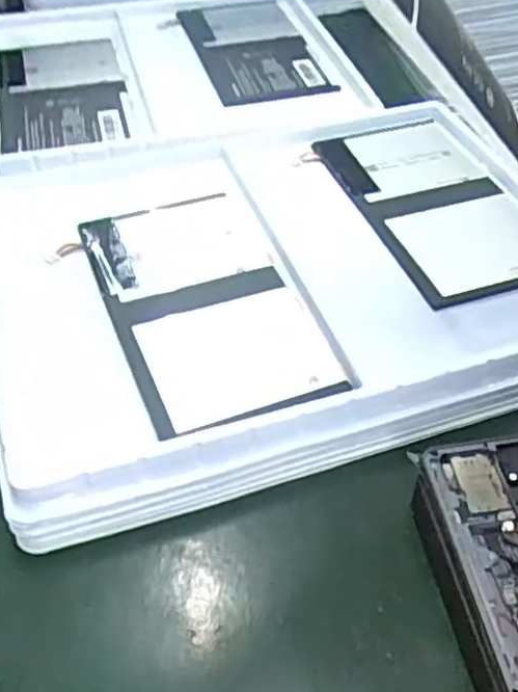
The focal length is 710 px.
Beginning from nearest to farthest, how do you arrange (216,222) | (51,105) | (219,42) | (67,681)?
1. (67,681)
2. (216,222)
3. (51,105)
4. (219,42)

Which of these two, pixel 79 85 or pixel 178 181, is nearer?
pixel 178 181

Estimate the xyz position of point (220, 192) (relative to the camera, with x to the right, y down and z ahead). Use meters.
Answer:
(-0.023, -0.093, 0.446)

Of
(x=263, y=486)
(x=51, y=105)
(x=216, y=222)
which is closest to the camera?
(x=263, y=486)

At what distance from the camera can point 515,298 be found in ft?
1.23

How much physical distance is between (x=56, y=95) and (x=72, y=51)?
71mm

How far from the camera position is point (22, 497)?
289mm

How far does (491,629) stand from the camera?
0.25m

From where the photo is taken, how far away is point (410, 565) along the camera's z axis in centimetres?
29.8

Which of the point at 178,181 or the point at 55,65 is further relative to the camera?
the point at 55,65

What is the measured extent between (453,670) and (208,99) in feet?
1.39

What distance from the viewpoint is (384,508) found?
32.2 cm

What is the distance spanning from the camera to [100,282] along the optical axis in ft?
1.27

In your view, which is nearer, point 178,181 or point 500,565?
point 500,565

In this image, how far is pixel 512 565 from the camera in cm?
26.7

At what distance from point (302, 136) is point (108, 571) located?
0.32 m

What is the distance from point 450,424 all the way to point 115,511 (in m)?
0.16

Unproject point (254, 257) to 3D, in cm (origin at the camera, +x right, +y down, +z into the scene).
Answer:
(-0.2, -4.9, 40.6)

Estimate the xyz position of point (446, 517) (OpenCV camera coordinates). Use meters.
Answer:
(0.077, 0.070, 0.281)

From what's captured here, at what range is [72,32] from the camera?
0.62 metres

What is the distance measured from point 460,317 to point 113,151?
25.1 centimetres

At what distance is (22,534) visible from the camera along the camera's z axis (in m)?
0.30

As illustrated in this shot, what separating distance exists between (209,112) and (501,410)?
0.30m
